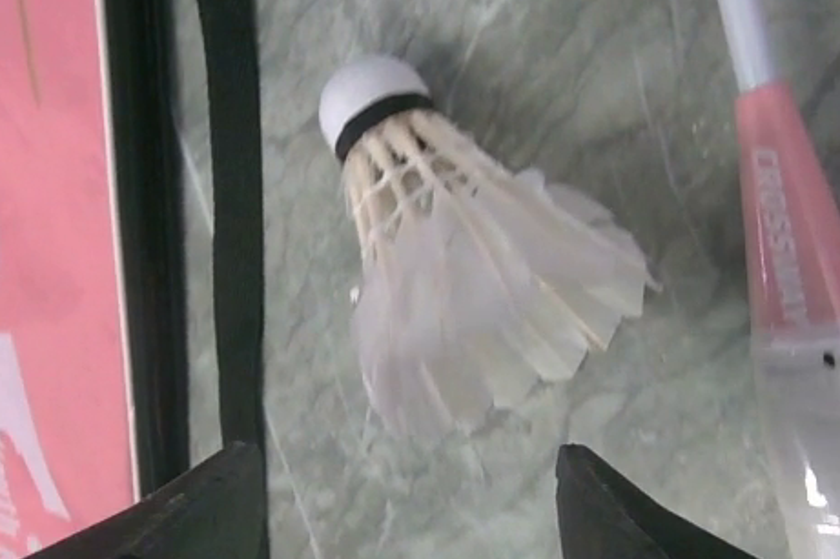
Sweeping the gripper from the image's left edge toward its right edge, which object does it meet first, the shuttlecock located at x=503, y=266 or the black strap located at x=241, y=279?
the black strap
A cursor meant for the black strap located at x=241, y=279 was placed on the shuttlecock located at x=503, y=266 by mistake. Which direction, as seen in this photo, corrects it: left or right?
left
Suppose a depth sensor read the black strap located at x=241, y=279 as exactly as far away as the shuttlecock located at x=503, y=266, and the reading for the shuttlecock located at x=503, y=266 was accurate. Was the reading for the black strap located at x=241, y=279 too high or too low?
too low
